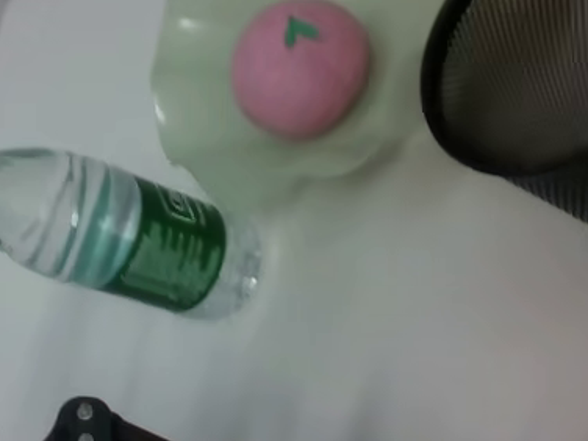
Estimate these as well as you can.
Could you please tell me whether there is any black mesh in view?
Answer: Yes, there is.
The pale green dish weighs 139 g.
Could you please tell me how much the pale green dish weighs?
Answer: The pale green dish weighs 139 g.
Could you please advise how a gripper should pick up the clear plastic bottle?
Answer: Grip it gently around its middle so that the thin plastic isn't crushed.
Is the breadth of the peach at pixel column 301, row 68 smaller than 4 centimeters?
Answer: No.
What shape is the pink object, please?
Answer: The pink object is round, like a ball.
